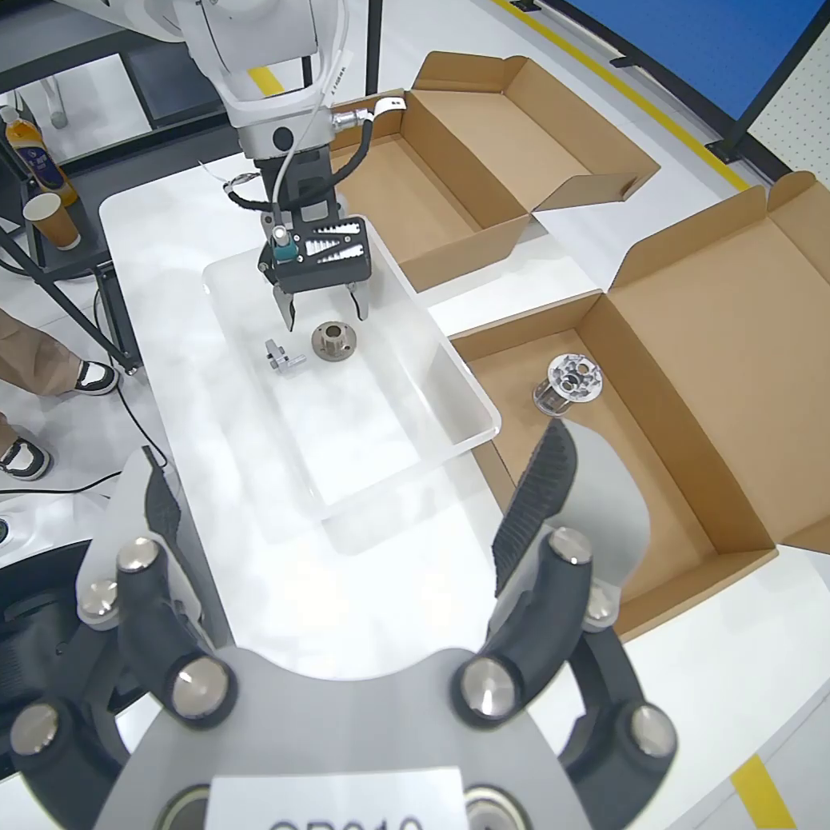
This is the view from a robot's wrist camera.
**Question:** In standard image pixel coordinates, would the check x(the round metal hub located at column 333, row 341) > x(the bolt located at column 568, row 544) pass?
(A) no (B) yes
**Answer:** A

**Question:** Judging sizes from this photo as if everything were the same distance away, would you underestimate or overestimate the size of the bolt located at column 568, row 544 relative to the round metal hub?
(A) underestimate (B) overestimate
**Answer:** B

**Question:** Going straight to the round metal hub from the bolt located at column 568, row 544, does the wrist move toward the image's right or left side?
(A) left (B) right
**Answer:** A

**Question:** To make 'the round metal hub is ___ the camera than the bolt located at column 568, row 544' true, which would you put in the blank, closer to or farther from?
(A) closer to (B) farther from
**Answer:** B

